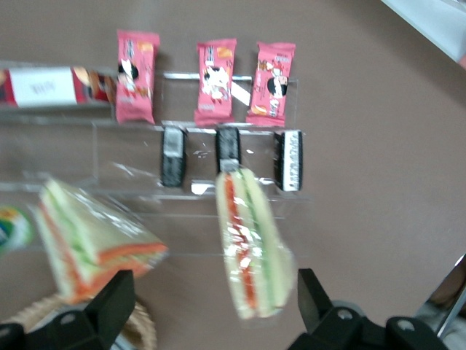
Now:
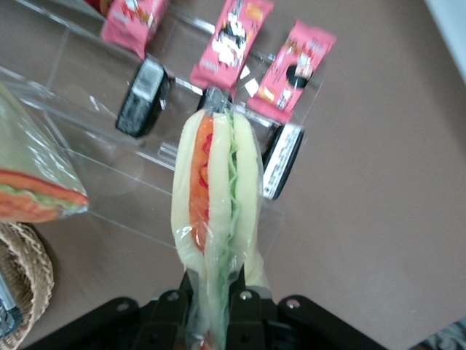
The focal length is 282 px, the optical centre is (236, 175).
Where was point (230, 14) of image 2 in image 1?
[207, 61]
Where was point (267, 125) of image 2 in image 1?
[269, 133]
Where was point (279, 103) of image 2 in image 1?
[271, 112]
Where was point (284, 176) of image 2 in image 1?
[300, 170]
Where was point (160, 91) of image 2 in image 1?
[184, 146]
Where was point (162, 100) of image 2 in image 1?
[186, 151]
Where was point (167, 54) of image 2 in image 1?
[167, 108]
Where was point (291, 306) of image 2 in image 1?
on the gripper
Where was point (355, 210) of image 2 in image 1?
[366, 169]
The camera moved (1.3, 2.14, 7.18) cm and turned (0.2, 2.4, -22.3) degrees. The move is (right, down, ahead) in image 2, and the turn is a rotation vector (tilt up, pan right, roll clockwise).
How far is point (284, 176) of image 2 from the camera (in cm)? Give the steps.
Match in image 1: (300, 170)
Lens distortion: small
Corrected for the turn = (300, 170) rotated by (-0.2, -2.4, 22.3) degrees = (285, 193)
Parallax in y = 193 - 176 = 17 px
Pixels from centre = 193 - 175 = 18 px
Depth = (focal length · move down - pixels from centre · move ahead) / parallax = (282 · 2.14 - 18 · 7.18) / 17 = (603.48 - 129.24) / 17 = 474.24 / 17 = 27.9 cm
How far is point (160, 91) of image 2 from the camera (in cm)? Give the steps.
Match in image 1: (184, 146)
Lens distortion: small
Corrected for the turn = (184, 146) rotated by (-0.2, -2.4, 22.3) degrees = (187, 127)
Parallax in y = 127 - 91 = 36 px
Pixels from centre = 127 - 175 = -48 px
Depth = (focal length · move down - pixels from centre · move ahead) / parallax = (282 · 2.14 - (-48) · 7.18) / 36 = (603.48 - (-344.64)) / 36 = 948.12 / 36 = 26.3 cm
